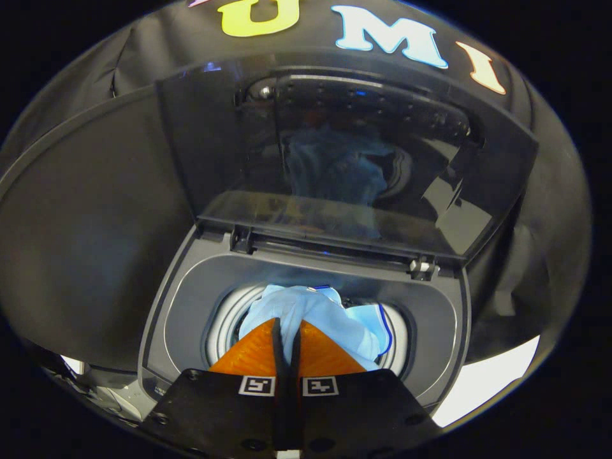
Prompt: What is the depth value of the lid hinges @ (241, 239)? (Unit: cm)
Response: 25.1 centimetres

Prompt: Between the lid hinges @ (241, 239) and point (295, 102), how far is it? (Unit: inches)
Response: 7.5 inches

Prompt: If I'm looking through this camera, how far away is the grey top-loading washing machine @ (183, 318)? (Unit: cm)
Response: 20.4 centimetres

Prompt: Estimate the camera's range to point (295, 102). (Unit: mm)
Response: 121 millimetres

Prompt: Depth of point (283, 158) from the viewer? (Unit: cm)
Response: 16.4 centimetres

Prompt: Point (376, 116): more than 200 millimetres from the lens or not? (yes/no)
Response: No

